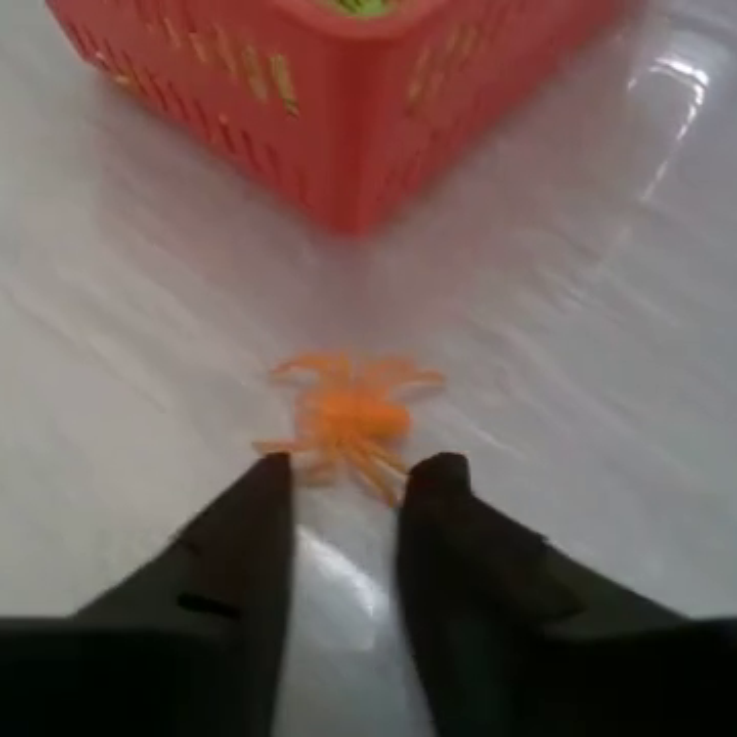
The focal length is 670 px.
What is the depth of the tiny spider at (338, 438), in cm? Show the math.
Physical span ≈ 2.1 cm
Edge pixels: (327, 480), (359, 370)
Span in the image = √((359 - 327)² + (480 - 370)²) = 115 px
Distance from the camera = focal length · physical span / span in the image = 670 · 2.1 / 115 = 12.2 cm
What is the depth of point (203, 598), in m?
0.06
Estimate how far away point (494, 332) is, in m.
0.12
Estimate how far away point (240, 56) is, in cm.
10.7
